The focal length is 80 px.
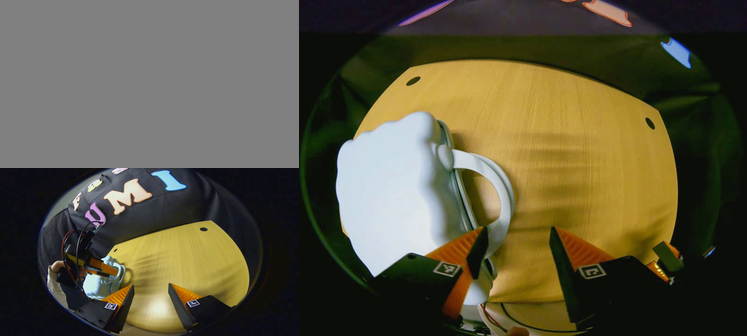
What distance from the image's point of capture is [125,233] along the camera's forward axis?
0.73 meters

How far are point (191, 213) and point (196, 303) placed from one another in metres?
0.67

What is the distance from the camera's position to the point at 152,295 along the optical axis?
0.28 m

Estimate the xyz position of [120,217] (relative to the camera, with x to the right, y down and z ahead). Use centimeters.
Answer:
(-26.6, -38.9, 57.7)

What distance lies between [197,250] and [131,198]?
641 millimetres

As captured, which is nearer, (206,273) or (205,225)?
(206,273)

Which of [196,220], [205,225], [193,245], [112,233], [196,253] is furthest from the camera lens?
[112,233]

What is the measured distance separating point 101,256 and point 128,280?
104.5 cm

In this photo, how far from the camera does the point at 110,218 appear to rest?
597 millimetres

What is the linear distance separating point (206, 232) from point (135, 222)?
582 mm

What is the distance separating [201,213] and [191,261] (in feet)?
1.67

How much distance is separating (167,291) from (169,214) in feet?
1.95

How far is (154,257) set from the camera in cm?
44.6

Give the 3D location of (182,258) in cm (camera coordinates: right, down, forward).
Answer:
(16.4, 2.4, 35.1)

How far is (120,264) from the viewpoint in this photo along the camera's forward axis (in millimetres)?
554

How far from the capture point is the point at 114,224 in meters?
0.65

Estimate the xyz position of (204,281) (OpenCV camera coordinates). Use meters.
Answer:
(0.213, 0.120, 0.217)

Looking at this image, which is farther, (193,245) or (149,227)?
(149,227)

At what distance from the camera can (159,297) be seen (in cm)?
25.5

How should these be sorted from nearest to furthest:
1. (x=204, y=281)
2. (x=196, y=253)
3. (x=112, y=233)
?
1. (x=204, y=281)
2. (x=196, y=253)
3. (x=112, y=233)

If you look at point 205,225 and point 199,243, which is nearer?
point 199,243

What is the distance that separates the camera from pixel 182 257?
35.6cm

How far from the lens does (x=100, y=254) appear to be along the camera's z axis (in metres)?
1.11
